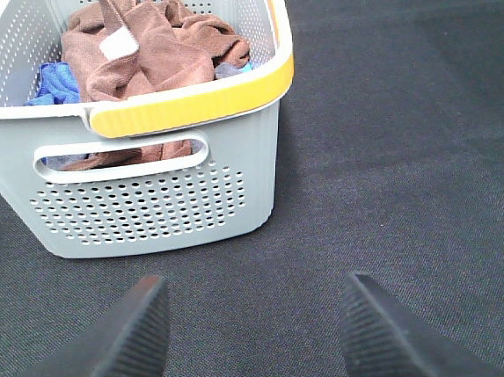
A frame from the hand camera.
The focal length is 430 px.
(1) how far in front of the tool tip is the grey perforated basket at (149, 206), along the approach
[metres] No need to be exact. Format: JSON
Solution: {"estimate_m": 0.23}
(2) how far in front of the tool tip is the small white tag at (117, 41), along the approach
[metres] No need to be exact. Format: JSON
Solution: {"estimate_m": 0.37}
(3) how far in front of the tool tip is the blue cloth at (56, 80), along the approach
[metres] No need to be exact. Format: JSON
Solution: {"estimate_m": 0.39}
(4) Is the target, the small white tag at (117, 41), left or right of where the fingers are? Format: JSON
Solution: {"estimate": "left"}
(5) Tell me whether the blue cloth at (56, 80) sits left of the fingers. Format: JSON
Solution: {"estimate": true}
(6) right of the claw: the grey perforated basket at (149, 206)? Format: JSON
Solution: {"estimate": false}
